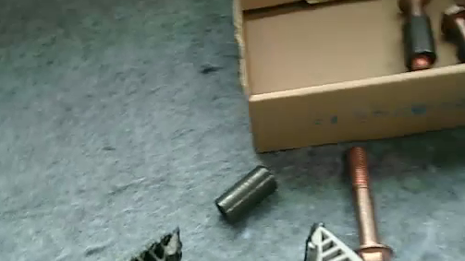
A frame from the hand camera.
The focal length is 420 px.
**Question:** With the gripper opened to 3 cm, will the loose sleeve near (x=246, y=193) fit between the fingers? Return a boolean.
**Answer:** True

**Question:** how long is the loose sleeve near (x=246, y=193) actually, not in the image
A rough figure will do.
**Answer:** Approximately 4 cm.

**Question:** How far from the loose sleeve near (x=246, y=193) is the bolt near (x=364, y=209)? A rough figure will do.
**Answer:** Approximately 6 cm.

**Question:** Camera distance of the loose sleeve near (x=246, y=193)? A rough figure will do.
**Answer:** Approximately 23 cm.

